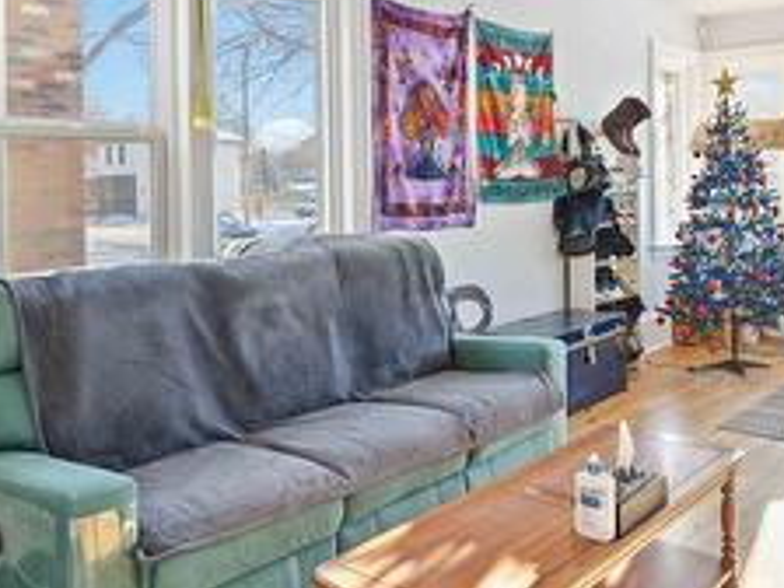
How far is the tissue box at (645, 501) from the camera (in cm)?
211.5
